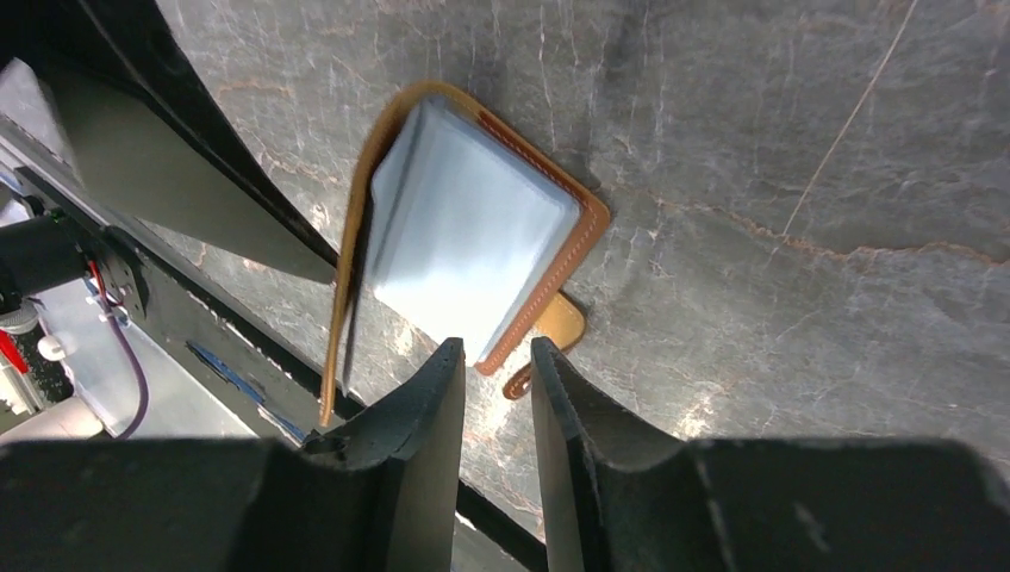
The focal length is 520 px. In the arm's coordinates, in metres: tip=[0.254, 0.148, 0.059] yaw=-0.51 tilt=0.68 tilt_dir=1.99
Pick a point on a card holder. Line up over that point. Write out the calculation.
Card holder: pixel (562, 324)
Where the gripper would land: (578, 277)
Error right in the picture ~ -0.005 m
Error up in the picture ~ -0.021 m
Picture right, in the arm's axes = (cos(yaw), sin(yaw)) = (cos(-0.51), sin(-0.51)) = (0.873, -0.488)
Picture up, in the arm's axes = (-sin(yaw), cos(yaw)) = (0.488, 0.873)
Move = error right * picture right + error up * picture up = -0.005 * (0.873, -0.488) + (-0.021) * (0.488, 0.873) = (-0.015, -0.016) m
New position = tip + move = (0.254, 0.148) + (-0.015, -0.016) = (0.239, 0.132) m
Distance to move = sqrt((-0.015)**2 + (-0.016)**2) = 0.022 m
Lined up before moving (within 0.02 m)? 0.022 >= 0.02, so no
